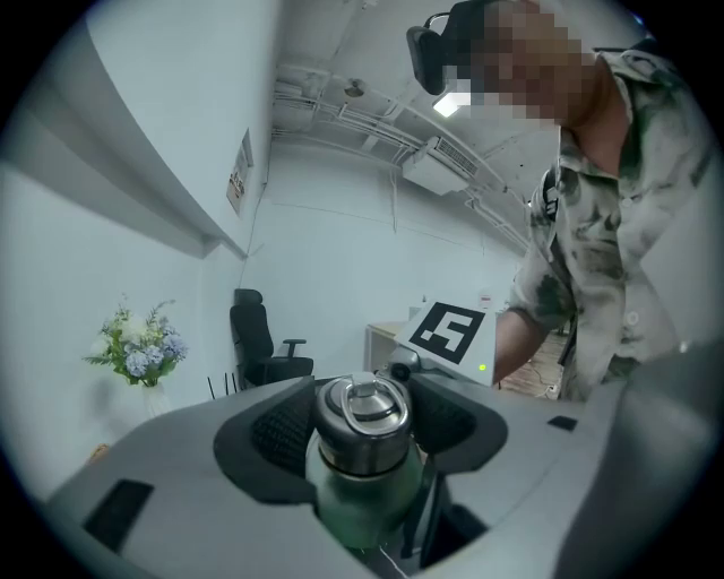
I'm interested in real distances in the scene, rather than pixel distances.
Query: Distance of the spot at (421, 407) relative to the spot at (356, 169)? No need to be exact.
Result: Roughly 9 ft.
Query: How much distance separates the camera from the spot at (356, 169)? No need to be exact.
Result: Roughly 7 ft.
Query: What's the as-the-crow-flies distance from the spot at (394, 318) to the spot at (436, 249)? No need to be exact.
Result: Roughly 5 ft.
Query: Find which of the spot at (394, 318) and the spot at (436, 249) lies farther from the camera.
Result: The spot at (436, 249).
Query: Find the distance between the spot at (437, 188) and the camera. No need to be exact.
Result: Roughly 8 ft.
